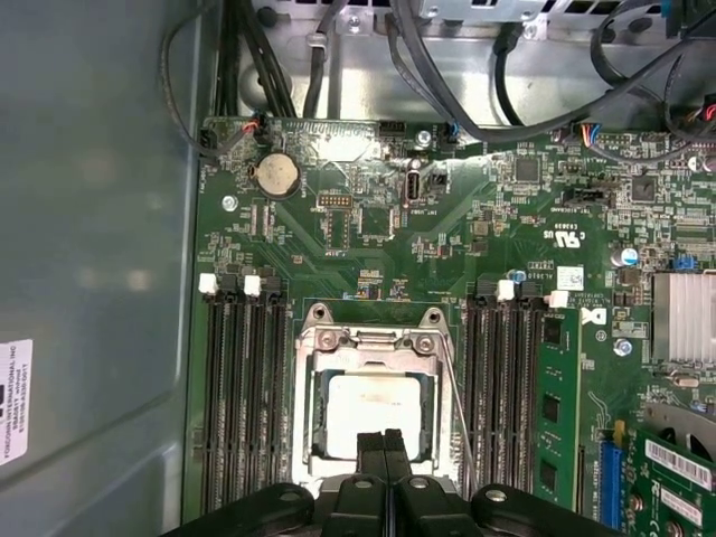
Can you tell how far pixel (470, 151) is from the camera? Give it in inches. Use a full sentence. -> Pixel (470, 151) appears at a camera distance of 9 in.
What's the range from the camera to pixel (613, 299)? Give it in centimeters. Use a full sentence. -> Seen from the camera, pixel (613, 299) lies at a depth of 22 cm.
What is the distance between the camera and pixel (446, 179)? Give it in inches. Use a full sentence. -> Pixel (446, 179) is at a depth of 8 in.
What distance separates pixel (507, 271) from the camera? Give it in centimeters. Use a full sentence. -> From the viewpoint of this photo, pixel (507, 271) is 22 cm away.
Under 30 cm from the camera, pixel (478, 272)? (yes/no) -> Yes
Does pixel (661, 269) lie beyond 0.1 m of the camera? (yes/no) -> Yes
